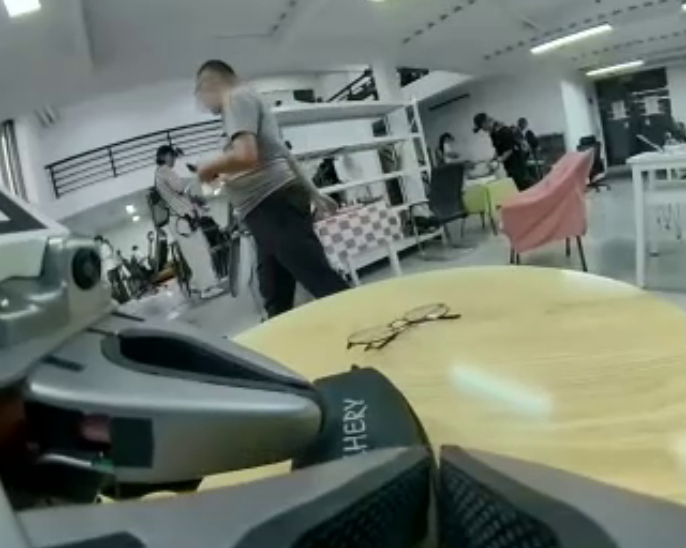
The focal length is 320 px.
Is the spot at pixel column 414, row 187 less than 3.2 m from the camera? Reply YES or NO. NO
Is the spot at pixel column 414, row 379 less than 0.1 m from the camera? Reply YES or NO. NO
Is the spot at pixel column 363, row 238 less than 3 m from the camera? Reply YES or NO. YES
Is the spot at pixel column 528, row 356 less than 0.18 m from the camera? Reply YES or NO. NO
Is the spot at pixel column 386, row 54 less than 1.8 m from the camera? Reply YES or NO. NO
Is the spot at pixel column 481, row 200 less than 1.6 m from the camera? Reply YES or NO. NO
